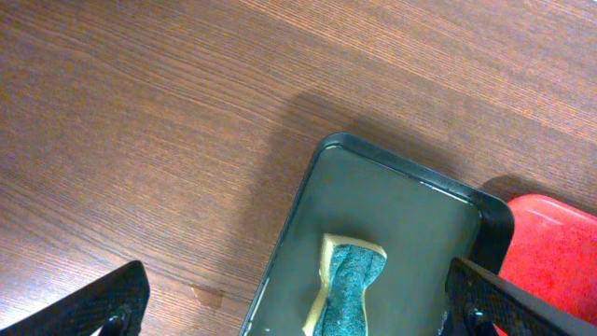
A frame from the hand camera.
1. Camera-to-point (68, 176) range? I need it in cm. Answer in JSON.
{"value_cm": 28.0}
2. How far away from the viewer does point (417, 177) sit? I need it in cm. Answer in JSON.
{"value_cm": 29.2}
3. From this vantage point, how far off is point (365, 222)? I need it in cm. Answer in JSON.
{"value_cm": 29.2}
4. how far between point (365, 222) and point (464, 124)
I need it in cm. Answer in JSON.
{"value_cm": 14.4}
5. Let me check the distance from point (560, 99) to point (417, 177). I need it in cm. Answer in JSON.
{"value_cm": 18.3}
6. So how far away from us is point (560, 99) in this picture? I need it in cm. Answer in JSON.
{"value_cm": 31.6}
